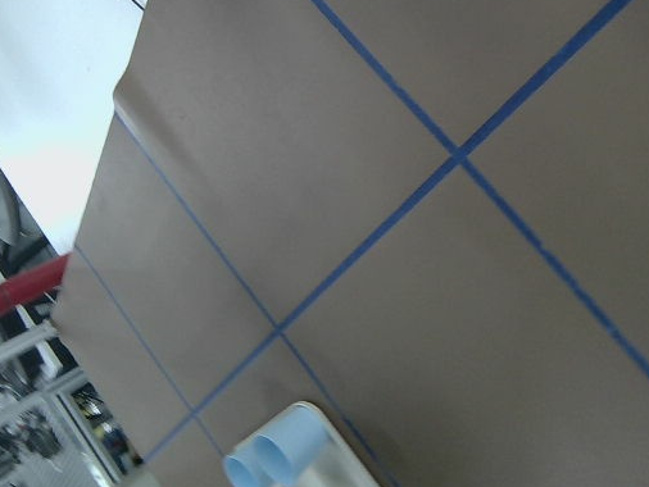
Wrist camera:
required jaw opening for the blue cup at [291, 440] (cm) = 10
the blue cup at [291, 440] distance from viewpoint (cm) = 75
